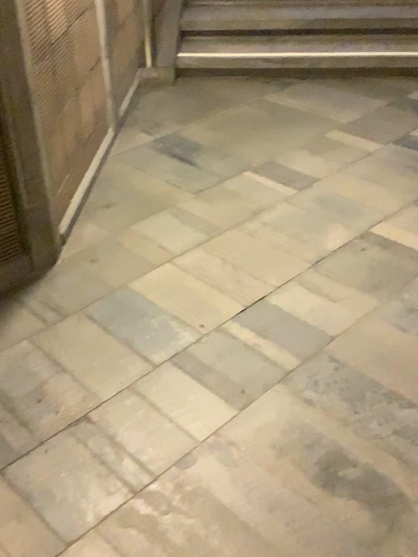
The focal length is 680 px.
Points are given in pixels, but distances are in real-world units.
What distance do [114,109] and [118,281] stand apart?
1.43 metres

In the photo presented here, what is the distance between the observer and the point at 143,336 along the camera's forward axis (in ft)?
7.15

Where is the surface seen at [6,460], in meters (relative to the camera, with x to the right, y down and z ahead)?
(-0.52, 0.47, 1.77)

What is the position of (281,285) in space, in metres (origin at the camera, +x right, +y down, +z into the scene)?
(0.25, 0.02, 2.40)

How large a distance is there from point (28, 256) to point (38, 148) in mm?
397

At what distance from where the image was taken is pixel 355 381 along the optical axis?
78.6 inches

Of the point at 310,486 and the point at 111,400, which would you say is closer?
the point at 310,486

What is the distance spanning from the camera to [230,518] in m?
1.62

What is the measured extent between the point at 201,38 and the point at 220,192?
195cm

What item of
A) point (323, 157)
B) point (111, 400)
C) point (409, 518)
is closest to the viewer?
point (409, 518)

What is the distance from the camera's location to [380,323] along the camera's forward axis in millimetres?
2214

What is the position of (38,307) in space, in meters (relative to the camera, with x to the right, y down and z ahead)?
(-0.58, 0.10, 2.30)

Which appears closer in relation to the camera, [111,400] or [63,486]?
[63,486]

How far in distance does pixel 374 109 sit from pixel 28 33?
86.6 inches

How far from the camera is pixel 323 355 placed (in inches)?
82.2

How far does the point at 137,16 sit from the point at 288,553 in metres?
3.39

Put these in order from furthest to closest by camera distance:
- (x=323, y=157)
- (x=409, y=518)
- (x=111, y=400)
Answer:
(x=323, y=157)
(x=111, y=400)
(x=409, y=518)

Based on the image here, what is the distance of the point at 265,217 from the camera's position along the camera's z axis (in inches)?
110

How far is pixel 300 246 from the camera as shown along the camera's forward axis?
260 cm

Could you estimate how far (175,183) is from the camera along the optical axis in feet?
9.99

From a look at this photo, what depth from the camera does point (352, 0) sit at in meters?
4.53

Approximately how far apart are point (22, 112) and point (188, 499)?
1316mm
